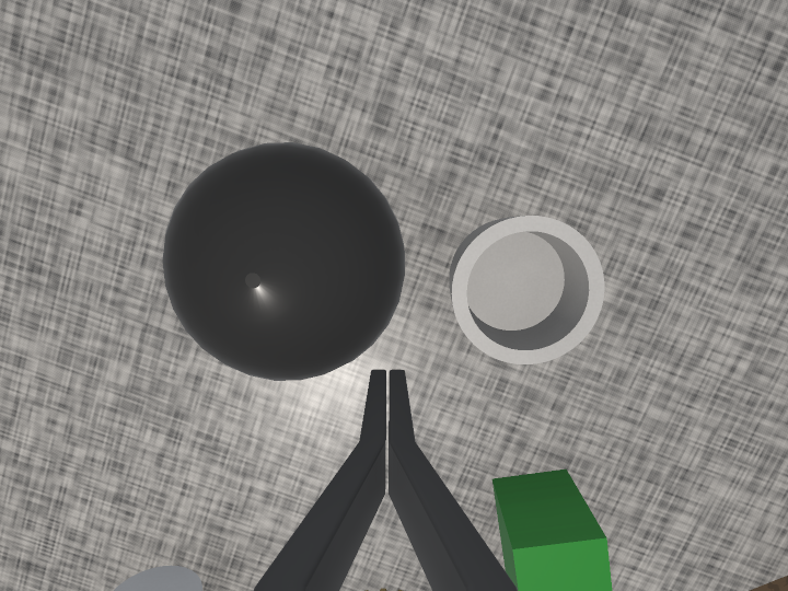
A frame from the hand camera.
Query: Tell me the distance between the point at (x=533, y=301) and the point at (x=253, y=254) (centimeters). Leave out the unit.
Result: 9.9
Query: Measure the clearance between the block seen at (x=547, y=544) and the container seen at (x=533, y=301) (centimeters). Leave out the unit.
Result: 5.3
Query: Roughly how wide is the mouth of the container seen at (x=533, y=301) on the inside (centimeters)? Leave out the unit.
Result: 3.6
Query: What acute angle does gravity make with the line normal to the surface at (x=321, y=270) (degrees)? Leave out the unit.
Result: 23
